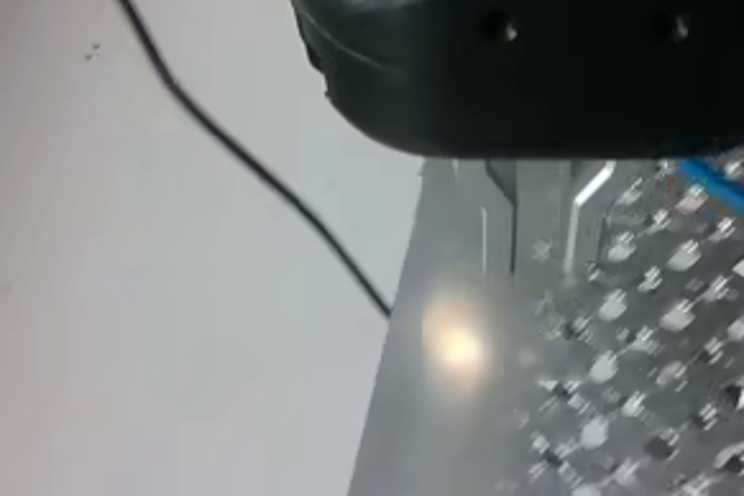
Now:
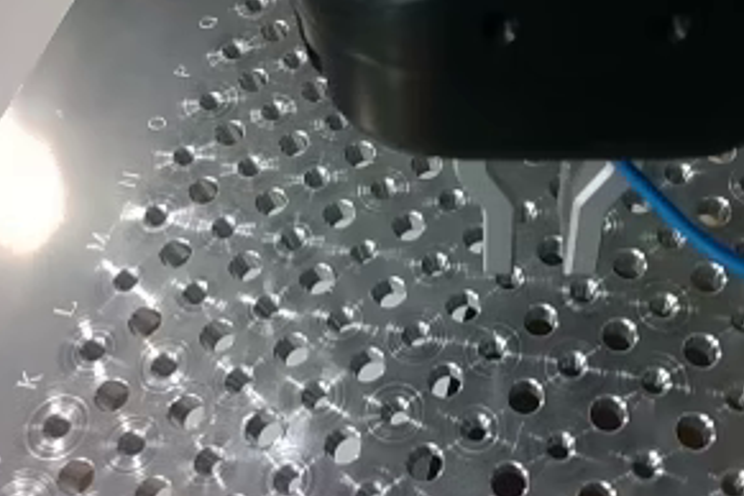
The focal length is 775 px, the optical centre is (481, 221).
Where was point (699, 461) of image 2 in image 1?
out of view
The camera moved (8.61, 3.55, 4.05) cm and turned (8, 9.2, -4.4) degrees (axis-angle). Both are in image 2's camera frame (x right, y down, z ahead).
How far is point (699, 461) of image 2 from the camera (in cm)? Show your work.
Same point in image 1: out of view, so can't triangulate
Depth ≈ 17.9 cm
